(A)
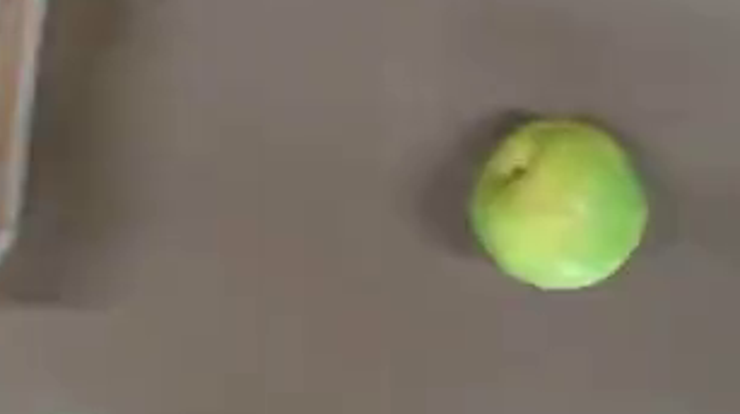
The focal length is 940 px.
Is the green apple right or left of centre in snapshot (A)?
right
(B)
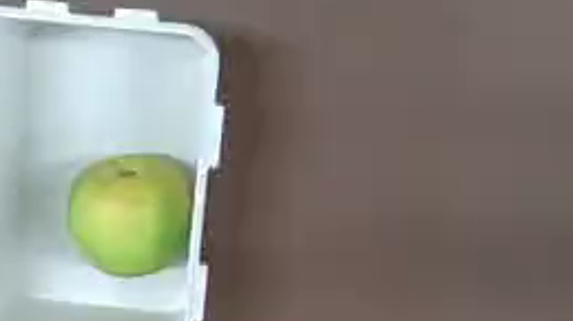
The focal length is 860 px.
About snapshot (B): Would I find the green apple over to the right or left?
left
